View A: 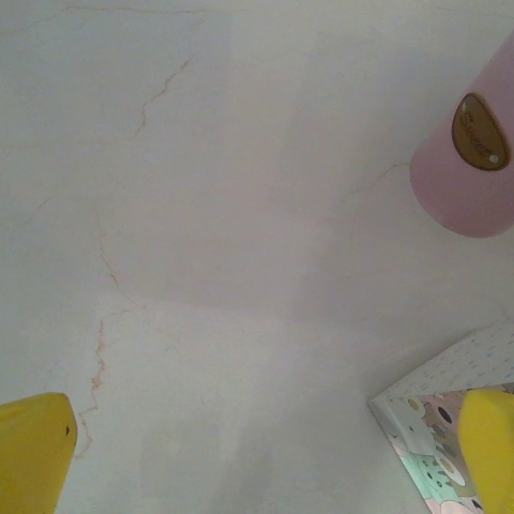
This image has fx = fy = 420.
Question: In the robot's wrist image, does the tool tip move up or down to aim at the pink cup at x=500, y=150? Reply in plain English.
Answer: Move the hand up.

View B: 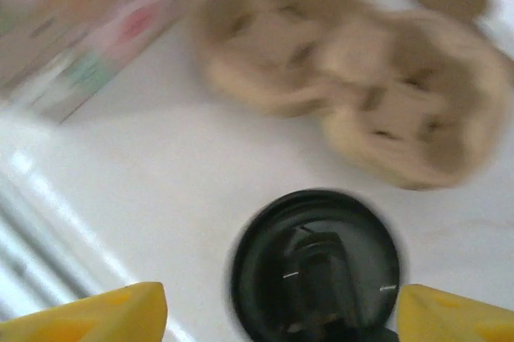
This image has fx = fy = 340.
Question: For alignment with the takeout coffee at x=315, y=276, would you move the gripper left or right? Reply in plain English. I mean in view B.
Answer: Right, judging by the image.

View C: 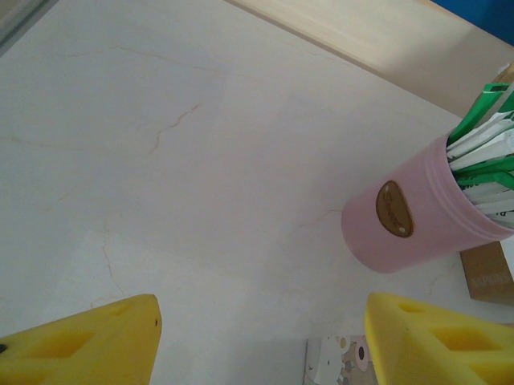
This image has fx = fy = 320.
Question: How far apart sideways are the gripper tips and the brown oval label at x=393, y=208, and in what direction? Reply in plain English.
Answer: Best guess: 129 millimeters to the right.

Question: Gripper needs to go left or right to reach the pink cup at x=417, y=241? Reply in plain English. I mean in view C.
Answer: Confirmed: right.

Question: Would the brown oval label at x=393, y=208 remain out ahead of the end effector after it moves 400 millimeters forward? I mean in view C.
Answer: no

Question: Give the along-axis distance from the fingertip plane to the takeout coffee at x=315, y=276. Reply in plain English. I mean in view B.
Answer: I'd say 52 millimeters.

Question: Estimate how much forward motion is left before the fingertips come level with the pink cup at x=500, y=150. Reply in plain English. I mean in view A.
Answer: Roughly 206 millimeters.

